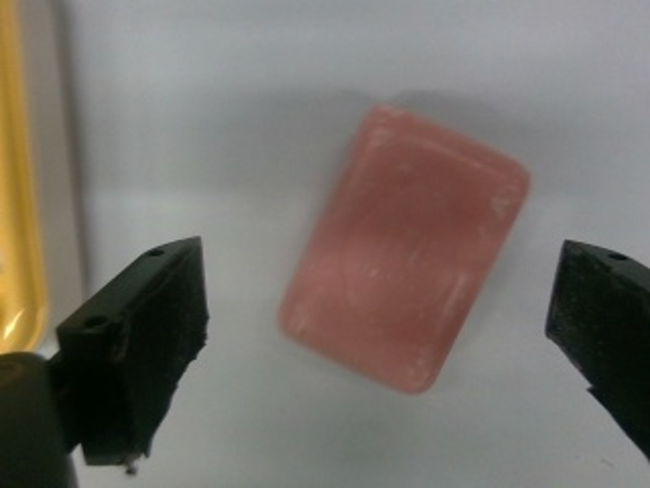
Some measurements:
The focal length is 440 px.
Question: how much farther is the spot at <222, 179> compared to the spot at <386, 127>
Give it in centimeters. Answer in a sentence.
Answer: The additional distance from the camera to the spot at <222, 179>, beyond the spot at <386, 127>, is 3.5 cm.

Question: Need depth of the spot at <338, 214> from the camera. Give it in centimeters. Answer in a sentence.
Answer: The camera sees the spot at <338, 214> at a depth of 12.7 cm.

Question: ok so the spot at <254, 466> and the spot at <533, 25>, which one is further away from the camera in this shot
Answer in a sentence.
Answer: Comparing the spot at <533, 25> and the spot at <254, 466>, the more distant object is the spot at <254, 466>.

